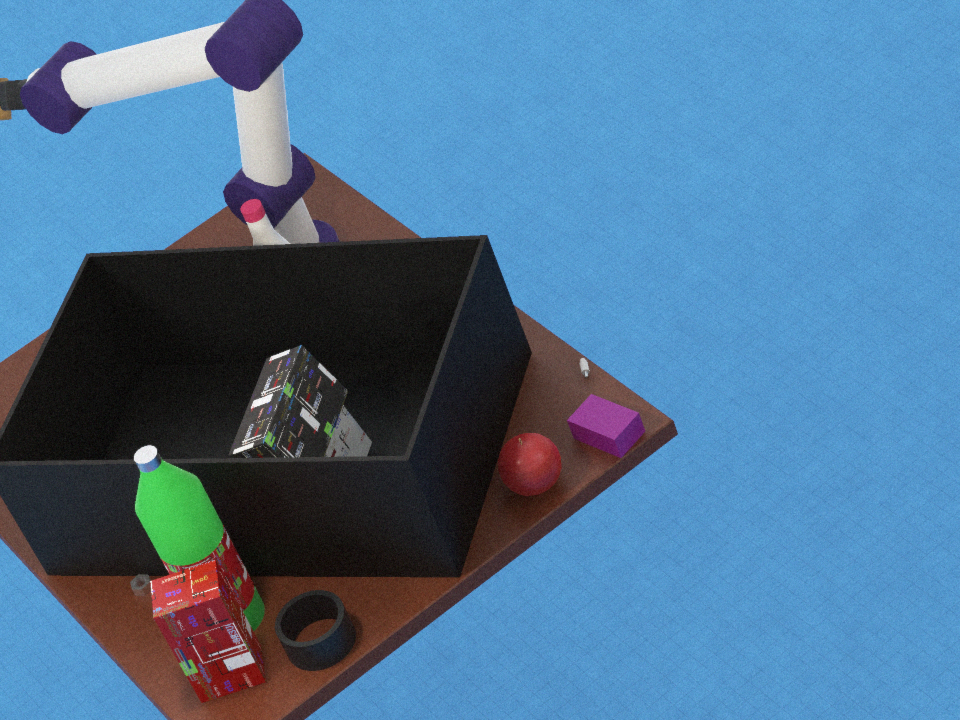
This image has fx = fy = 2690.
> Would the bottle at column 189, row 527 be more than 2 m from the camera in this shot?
yes
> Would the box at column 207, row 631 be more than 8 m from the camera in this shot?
no
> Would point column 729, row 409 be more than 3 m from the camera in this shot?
yes
